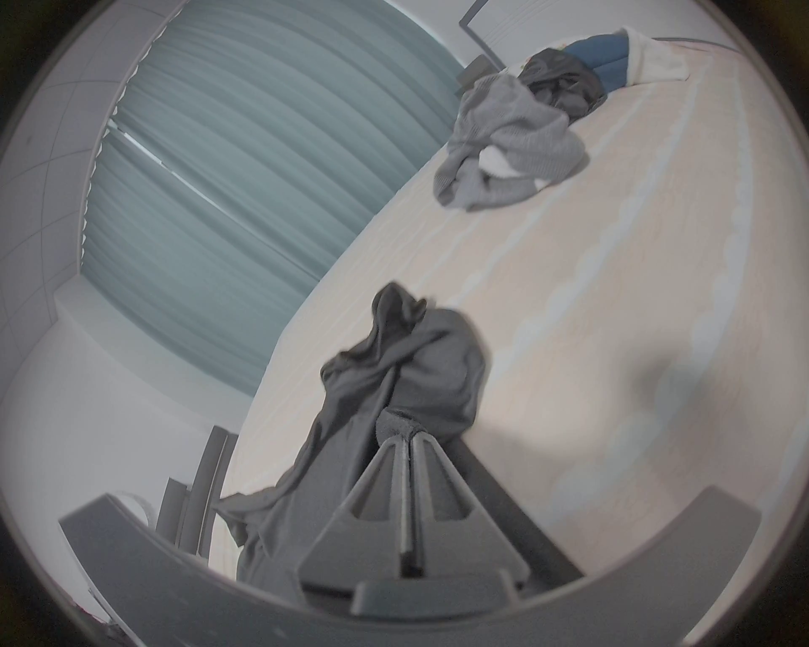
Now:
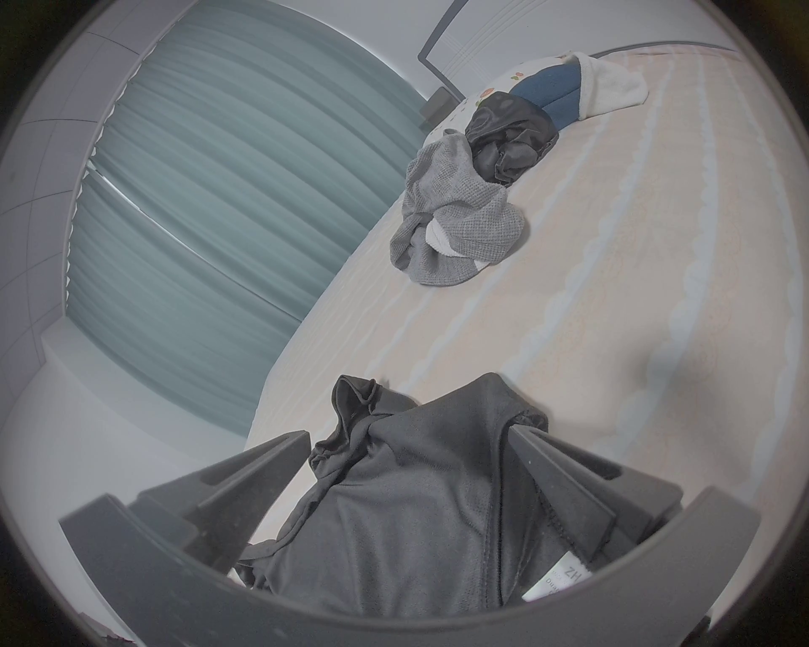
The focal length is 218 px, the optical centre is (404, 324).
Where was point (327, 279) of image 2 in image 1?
[351, 236]
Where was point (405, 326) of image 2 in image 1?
[452, 247]
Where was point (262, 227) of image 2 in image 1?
[287, 183]
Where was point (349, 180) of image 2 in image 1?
[380, 140]
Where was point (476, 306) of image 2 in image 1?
[540, 216]
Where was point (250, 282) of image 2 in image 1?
[271, 239]
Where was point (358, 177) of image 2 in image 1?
[389, 139]
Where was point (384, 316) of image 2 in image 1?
[424, 246]
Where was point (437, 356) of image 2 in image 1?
[497, 262]
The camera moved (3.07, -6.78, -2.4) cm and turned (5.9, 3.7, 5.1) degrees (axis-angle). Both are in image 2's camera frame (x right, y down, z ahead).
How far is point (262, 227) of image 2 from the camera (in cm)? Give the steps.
Same point in image 1: (287, 183)
Lens distortion: too large to triangulate
Depth by eye ≈ 112.9 cm
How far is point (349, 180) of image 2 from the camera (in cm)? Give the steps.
Same point in image 1: (380, 140)
Lens distortion: too large to triangulate
Depth by eye ≈ 114.1 cm
